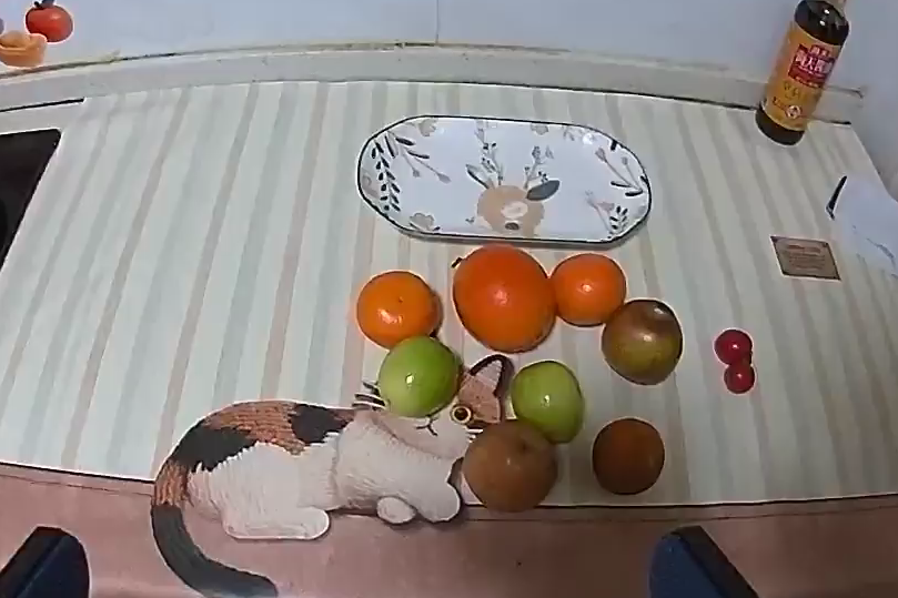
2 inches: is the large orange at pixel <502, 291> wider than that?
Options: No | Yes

Yes

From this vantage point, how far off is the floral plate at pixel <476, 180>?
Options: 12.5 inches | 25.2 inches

25.2 inches

